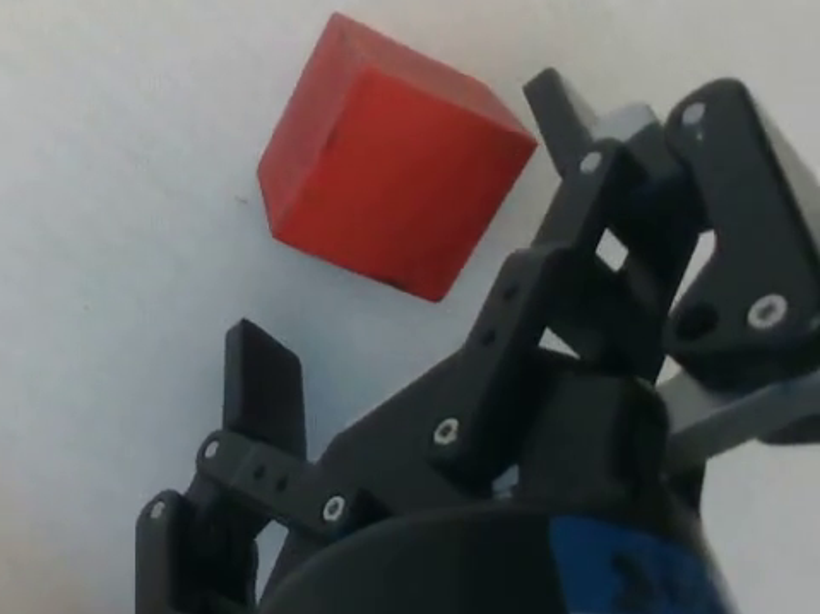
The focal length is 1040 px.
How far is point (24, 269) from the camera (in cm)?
30.9
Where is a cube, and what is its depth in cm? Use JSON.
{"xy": [391, 161], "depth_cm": 24.9}
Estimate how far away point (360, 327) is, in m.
0.332
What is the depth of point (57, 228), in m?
0.303
